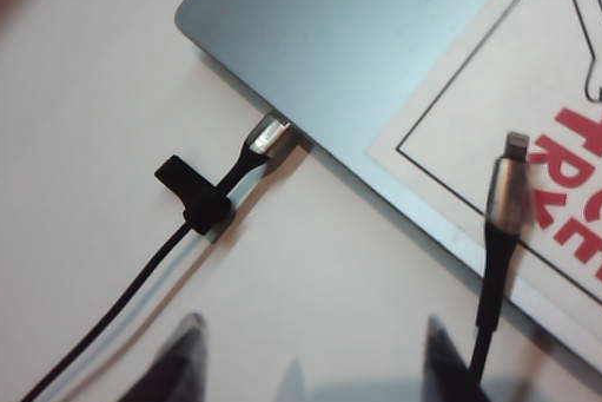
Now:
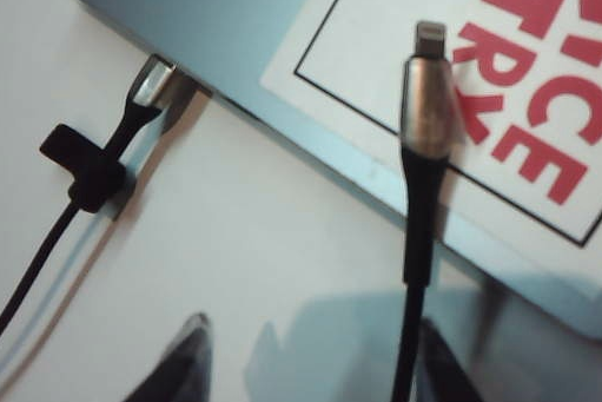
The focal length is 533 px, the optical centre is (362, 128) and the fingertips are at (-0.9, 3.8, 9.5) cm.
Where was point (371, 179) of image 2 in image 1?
[454, 243]
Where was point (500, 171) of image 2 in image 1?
[559, 251]
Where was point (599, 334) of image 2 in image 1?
out of view
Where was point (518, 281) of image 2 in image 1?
[566, 336]
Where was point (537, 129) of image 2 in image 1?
[591, 223]
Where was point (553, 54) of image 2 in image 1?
out of view
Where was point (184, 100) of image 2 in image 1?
[286, 151]
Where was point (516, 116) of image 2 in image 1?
[575, 211]
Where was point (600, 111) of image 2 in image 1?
out of view
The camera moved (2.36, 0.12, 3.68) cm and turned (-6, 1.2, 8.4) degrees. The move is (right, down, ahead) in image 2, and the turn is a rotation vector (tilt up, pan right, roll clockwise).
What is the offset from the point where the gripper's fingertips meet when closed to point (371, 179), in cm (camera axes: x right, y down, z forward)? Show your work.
Match in image 1: (454, 243)
Lens distortion: small
With the camera's turn undone = (454, 243) rotated by (6, -1.2, -8.4) degrees = (453, 172)
Disparity in x = 453 - 371 = 82 px
Pixels from centre = 453 - 362 = 91 px
Depth = (focal length × move right - pixels from centre × move ahead) / disparity = (533 × 2.36 - 91 × 3.68) / 82 = (1257.88 - 334.88) / 82 = 923 / 82 = 11.3 cm
Right of the camera = (x - centre x) × depth / focal length = (371 - 362) × 11.3 / 533 = 0.2 cm
Down from the camera = (y - centre y) × depth / focal length = (179 - 128) × 11.3 / 533 = 1.1 cm
Offset = (right, down, depth) - fingertips = (0.2, 1.1, 11.3) - (-0.9, 3.8, 9.5) = (1.1, -2.7, 1.8) cm
Would closing now pinch that exact spot? no
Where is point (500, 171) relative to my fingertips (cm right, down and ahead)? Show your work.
Match in image 1: (559, 251)
Lens distortion: small
With the camera's turn undone = (559, 251) rotated by (6, -1.2, -8.4) degrees = (555, 165)
Disparity in x = 555 - 500 = 55 px
Pixels from centre = 555 - 362 = 193 px
Depth = (focal length × move right - pixels from centre × move ahead) / disparity = (533 × 2.36 - 193 × 3.68) / 55 = (1257.88 - 710.24) / 55 = 547.64 / 55 = 10.0 cm
Right of the camera = (x - centre x) × depth / focal length = (500 - 362) × 10.0 / 533 = 2.6 cm
Down from the camera = (y - centre y) × depth / focal length = (171 - 128) × 10.0 / 533 = 0.8 cm
Offset = (right, down, depth) - fingertips = (2.6, 0.8, 10.0) - (-0.9, 3.8, 9.5) = (3.5, -3.0, 0.5) cm
Would closing now pinch that exact spot? no
